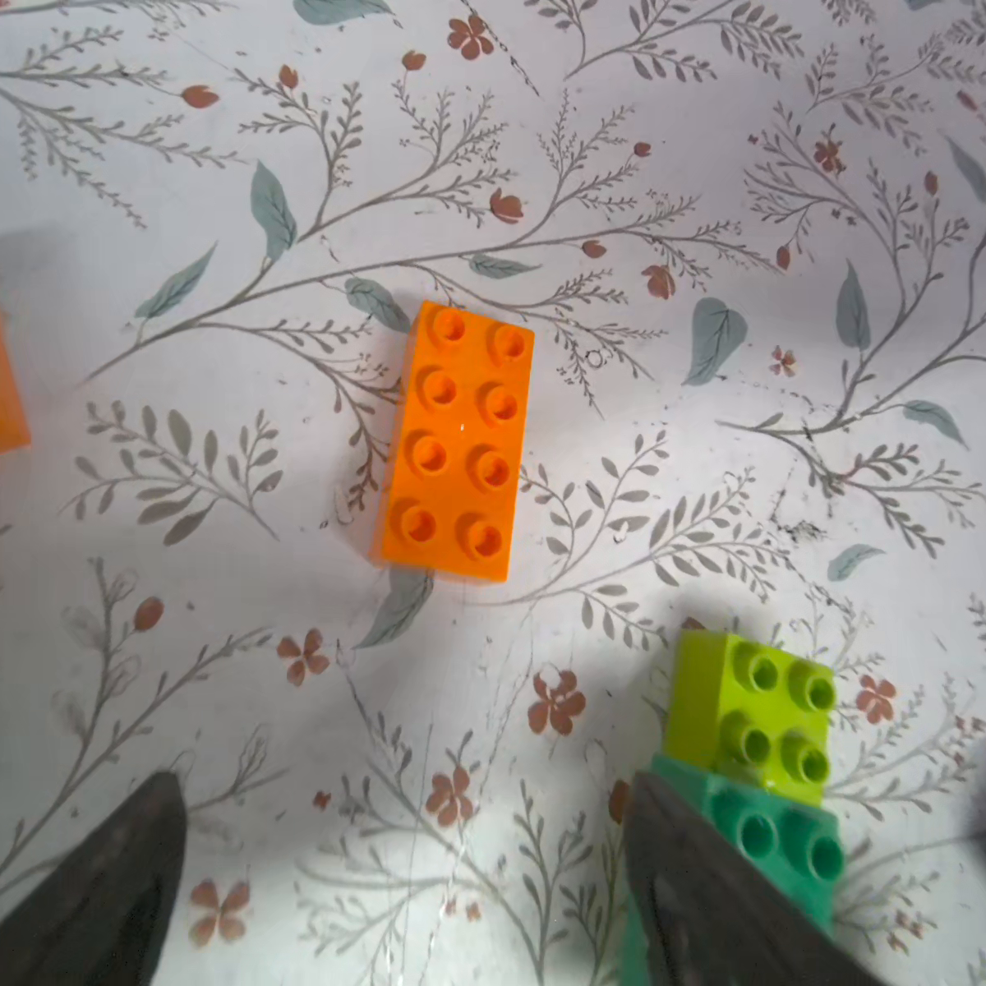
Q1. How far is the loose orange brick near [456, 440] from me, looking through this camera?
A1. Roughly 13.8 cm from the viewpoint.

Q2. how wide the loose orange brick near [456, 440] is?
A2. 3.3 cm or so.

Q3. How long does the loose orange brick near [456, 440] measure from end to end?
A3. I'd say 6.3 cm.

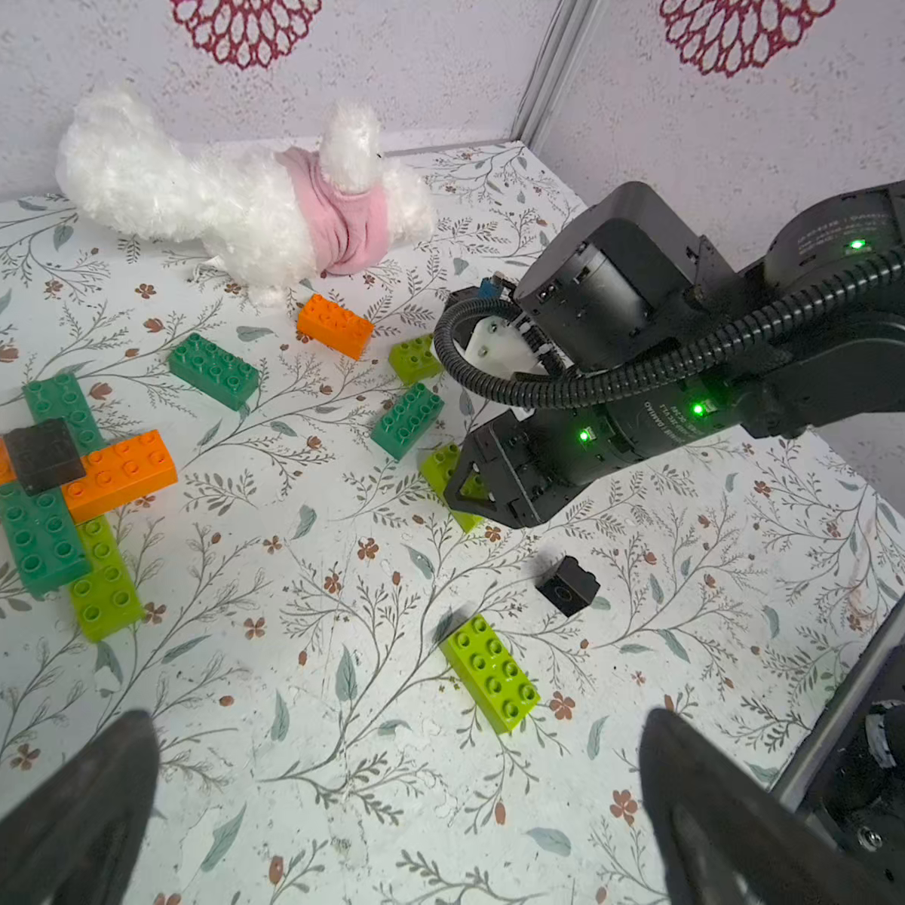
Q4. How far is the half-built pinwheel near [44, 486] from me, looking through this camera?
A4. Roughly 30.3 cm from the viewpoint.

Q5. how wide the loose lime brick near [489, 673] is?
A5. 3.7 cm or so.

